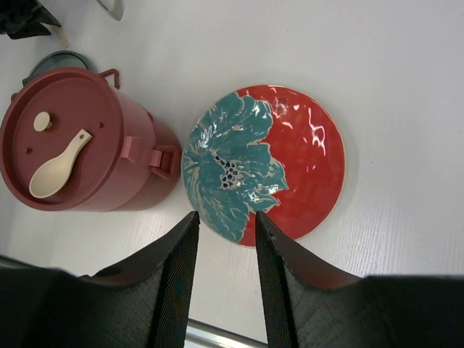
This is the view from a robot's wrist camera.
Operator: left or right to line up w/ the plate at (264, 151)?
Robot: right
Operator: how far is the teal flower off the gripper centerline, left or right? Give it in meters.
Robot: right by 0.006
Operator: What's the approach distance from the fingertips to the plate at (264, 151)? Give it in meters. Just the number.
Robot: 0.192
